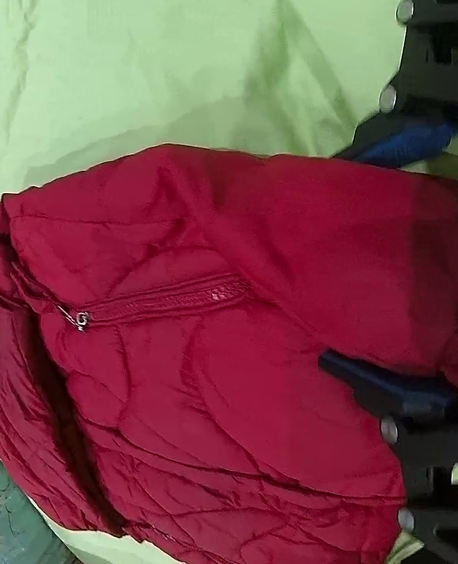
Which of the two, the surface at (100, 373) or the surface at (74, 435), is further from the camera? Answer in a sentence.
Seen from the camera, of the surface at (100, 373) and the surface at (74, 435) the further one is the surface at (74, 435).
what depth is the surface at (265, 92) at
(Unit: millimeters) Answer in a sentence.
The surface at (265, 92) sits 146 millimeters from the camera.
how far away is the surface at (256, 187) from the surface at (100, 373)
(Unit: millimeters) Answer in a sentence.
distance from the surface at (100, 373) to the surface at (256, 187) is roughly 191 millimeters
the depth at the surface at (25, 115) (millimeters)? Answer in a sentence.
The surface at (25, 115) is at a depth of 212 millimeters.
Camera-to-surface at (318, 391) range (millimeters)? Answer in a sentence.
In camera coordinates, the surface at (318, 391) has a depth of 150 millimeters.
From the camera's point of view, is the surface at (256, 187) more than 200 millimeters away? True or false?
false
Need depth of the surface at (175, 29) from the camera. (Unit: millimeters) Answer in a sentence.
The surface at (175, 29) is at a depth of 150 millimeters.
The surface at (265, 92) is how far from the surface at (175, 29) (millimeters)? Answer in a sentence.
The surface at (265, 92) lies at a distance from the surface at (175, 29) of about 73 millimeters.
